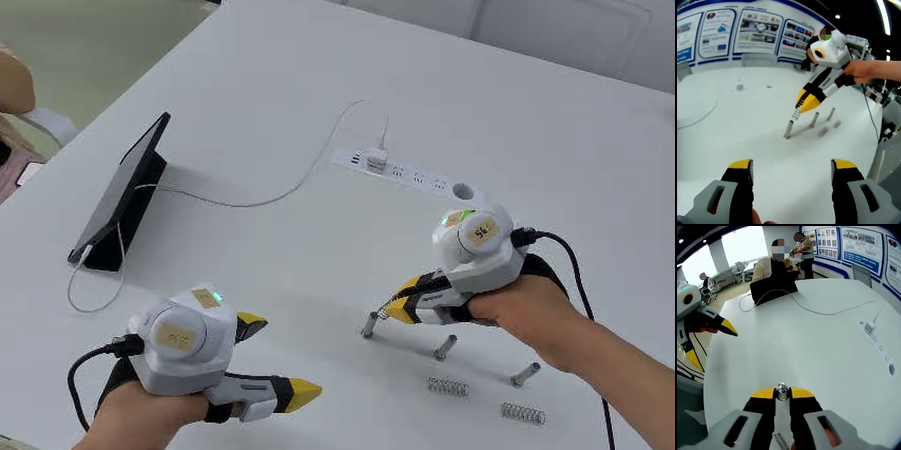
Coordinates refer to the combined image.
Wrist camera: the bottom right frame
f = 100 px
[request] how much behind the point at <764, 396> is the point at <722, 362>
[centimetres]
[reply] 16.5 cm
[request] Determine whether the person at pixel <772, 268> is positioned at a distance of less than 200 cm from the camera.
[reply] yes
[request] Give me the range from the camera to the point at <842, 370>. [centimetres]
[reply] 20.7 cm
[request] How much distance separates the camera from the point at <807, 321> (centimetres)?
[reply] 32.1 cm
[request] Can you tell me which is farther away, the point at <704, 382> or the point at <728, 338>?
[reply] the point at <728, 338>
[request] How far is the point at <765, 340> from me, looking through this camera (centimetres)?
[reply] 28.5 cm
